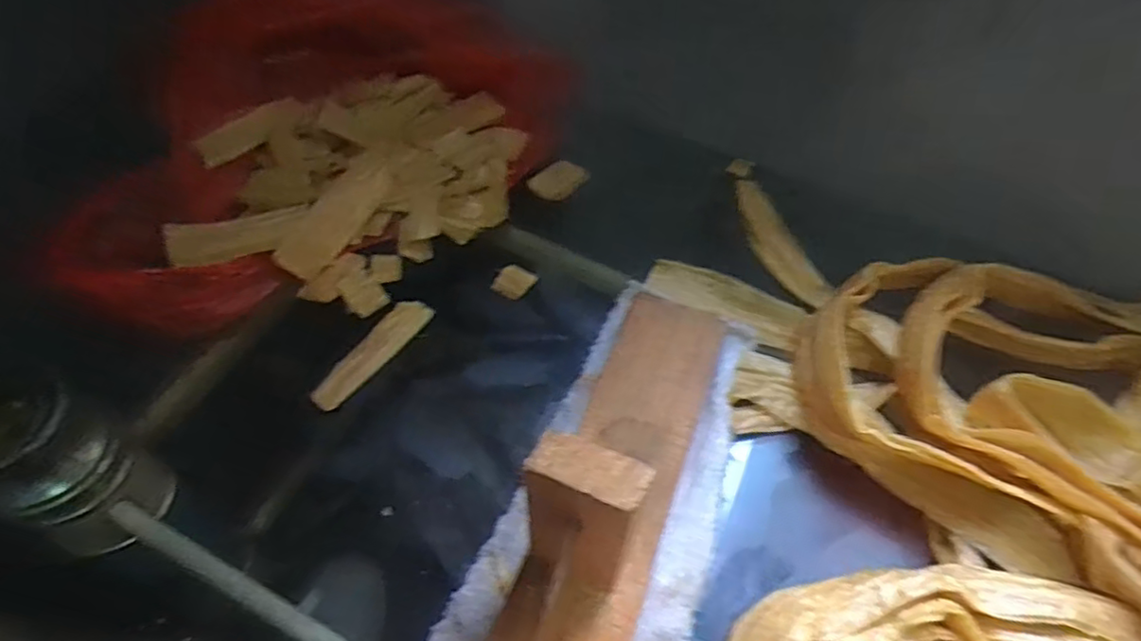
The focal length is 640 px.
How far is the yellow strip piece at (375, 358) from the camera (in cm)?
38.1
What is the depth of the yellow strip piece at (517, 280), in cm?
42.3
